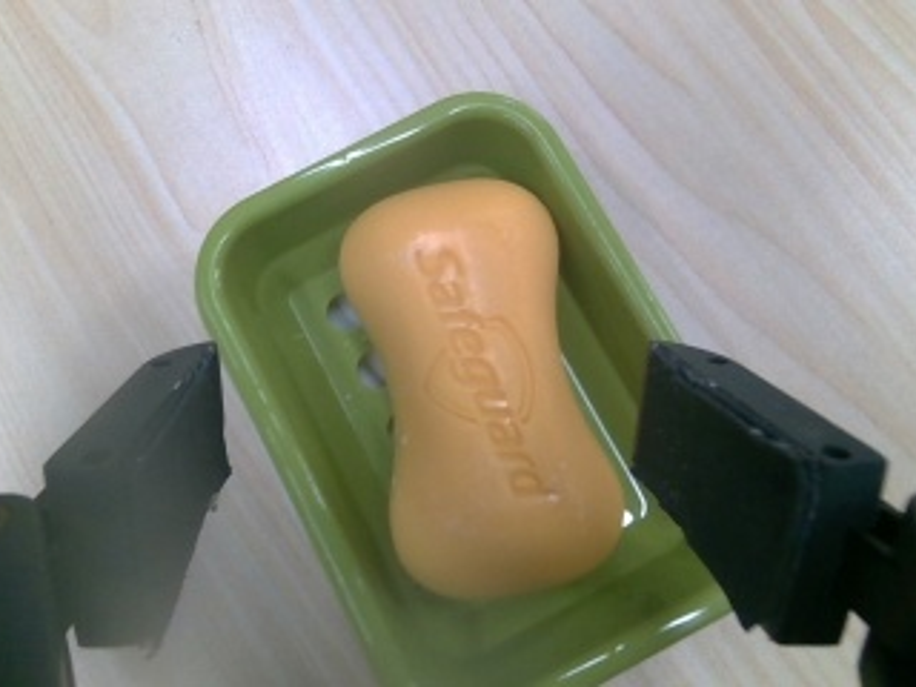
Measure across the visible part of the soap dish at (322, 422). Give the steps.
True size ≈ 9.1 cm
Edge pixels: (295, 503), (664, 319)
Apparent size = √((664 − 295)² + (503 − 319)²) = 412 px
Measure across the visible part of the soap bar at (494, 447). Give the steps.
True size ≈ 8.9 cm
Edge pixels: (442, 185), (523, 592)
Apparent size = √((523 − 442)² + (592 − 185)²) = 415 px
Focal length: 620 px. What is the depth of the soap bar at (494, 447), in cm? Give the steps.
Depth = focal length × true size ÷ apparent size = 620 × 8.9 ÷ 415 = 13.3 cm
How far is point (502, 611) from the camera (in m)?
0.153
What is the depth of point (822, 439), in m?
0.069
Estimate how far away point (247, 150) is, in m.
0.185
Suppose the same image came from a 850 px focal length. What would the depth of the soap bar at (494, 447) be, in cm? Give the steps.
Depth = focal length × true size ÷ apparent size = 850 × 8.9 ÷ 415 = 18.2 cm
